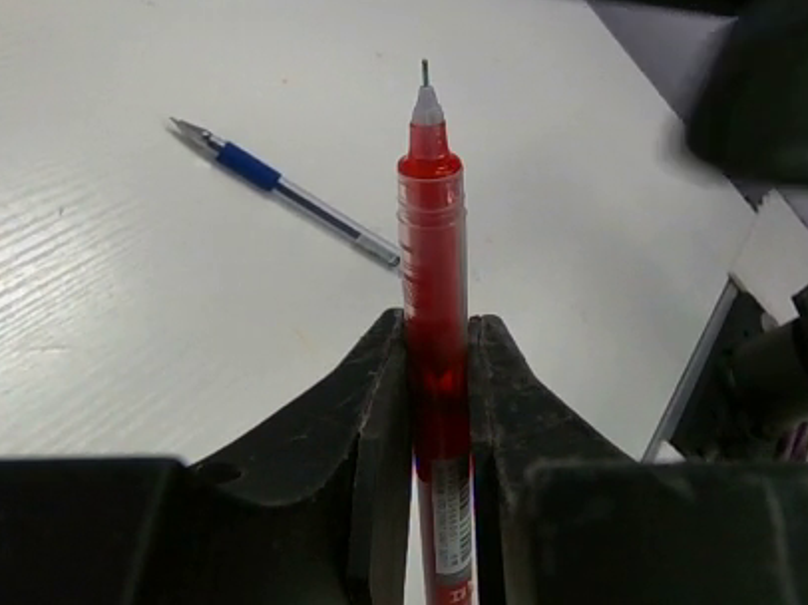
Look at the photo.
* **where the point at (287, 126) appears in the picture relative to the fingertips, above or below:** above
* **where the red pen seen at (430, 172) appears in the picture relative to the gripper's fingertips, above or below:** above
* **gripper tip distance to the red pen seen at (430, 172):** 50 mm
